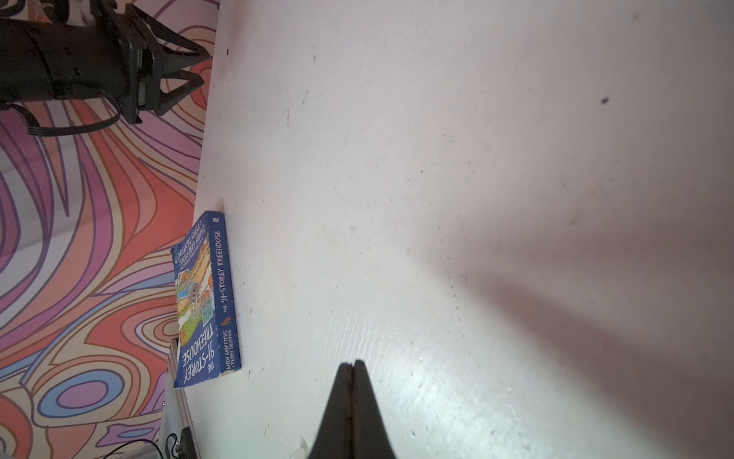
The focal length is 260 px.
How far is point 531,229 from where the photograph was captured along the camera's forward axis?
4.10 inches

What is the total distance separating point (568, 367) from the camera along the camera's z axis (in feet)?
0.309

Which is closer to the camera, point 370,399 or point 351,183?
point 370,399

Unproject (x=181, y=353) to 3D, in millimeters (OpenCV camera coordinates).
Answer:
(-250, 167, 371)

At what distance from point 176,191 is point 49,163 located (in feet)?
0.559

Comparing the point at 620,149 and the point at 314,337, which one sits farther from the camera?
the point at 314,337

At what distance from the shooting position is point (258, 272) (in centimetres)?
28.3

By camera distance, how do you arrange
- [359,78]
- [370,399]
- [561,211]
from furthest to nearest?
1. [359,78]
2. [561,211]
3. [370,399]

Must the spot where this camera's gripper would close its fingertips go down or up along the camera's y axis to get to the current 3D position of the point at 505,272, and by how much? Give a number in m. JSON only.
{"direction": "up", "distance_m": 0.033}

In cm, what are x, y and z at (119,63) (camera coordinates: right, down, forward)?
(-23.7, -15.6, 25.9)

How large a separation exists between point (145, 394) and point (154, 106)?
0.632 metres

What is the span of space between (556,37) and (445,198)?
0.235 feet

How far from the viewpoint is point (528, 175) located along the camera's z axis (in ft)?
0.347

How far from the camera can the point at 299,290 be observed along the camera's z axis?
22.4 centimetres

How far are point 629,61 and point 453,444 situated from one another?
0.524ft

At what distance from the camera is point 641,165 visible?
0.083m

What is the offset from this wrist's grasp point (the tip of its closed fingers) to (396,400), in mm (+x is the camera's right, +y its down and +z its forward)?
(23, 41, 52)

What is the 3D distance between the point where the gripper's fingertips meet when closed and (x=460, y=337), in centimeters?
5.8

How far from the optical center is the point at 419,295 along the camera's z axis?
14.0 centimetres

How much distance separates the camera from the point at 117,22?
0.821ft

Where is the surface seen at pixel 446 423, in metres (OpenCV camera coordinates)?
(0.045, 0.089, 0.126)

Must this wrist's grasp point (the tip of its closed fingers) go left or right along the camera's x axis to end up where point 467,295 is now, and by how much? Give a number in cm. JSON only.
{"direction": "right", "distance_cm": 5.3}

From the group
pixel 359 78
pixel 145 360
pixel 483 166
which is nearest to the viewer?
pixel 483 166

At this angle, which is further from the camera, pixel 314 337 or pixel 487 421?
pixel 314 337

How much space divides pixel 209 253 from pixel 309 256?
0.191 m

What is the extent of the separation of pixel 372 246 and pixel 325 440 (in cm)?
11.2

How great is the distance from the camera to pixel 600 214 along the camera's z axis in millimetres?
90
